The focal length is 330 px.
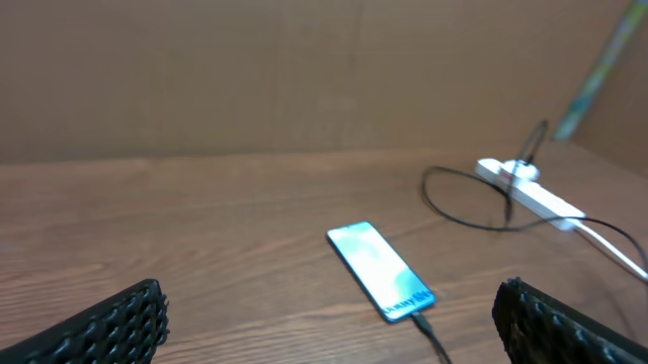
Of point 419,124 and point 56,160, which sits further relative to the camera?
point 419,124

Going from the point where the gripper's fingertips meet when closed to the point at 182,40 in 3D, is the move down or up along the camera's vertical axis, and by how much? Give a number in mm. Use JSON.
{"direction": "up", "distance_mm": 257}

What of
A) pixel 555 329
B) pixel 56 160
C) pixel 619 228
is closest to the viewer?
pixel 555 329

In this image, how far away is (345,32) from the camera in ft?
1.919

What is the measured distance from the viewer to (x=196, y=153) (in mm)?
623

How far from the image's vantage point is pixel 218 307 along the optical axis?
35.6 centimetres

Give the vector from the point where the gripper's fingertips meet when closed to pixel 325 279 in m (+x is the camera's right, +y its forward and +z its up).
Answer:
(0.002, 0.314, -0.087)

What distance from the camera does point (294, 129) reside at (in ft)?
2.167

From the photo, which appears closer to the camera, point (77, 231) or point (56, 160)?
point (77, 231)

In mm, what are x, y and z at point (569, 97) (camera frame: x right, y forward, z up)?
(650, 864, 226)

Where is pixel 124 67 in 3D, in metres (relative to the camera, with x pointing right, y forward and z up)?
(-0.312, 0.508, 0.180)

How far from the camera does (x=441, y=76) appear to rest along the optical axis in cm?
70.0

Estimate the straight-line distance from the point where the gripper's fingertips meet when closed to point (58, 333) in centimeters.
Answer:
6.0

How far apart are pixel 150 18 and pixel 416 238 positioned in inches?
20.31

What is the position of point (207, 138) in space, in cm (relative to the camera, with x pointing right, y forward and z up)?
(-21.9, 61.2, 8.4)

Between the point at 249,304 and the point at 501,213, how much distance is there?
1.520 ft

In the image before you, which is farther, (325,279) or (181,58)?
(181,58)

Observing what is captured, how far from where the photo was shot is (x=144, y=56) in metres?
0.509

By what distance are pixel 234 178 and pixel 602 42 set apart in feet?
3.041

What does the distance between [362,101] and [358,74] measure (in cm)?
5.8

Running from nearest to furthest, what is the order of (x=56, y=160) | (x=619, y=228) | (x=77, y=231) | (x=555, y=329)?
(x=555, y=329) < (x=77, y=231) < (x=56, y=160) < (x=619, y=228)

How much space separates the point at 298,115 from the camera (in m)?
0.645

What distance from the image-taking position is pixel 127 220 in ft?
1.475

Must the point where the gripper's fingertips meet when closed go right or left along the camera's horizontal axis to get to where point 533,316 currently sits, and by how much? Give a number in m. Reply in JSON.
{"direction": "right", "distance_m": 0.049}

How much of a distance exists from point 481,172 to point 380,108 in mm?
251

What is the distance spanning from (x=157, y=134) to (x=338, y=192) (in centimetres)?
33.7

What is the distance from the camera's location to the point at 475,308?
40.1cm
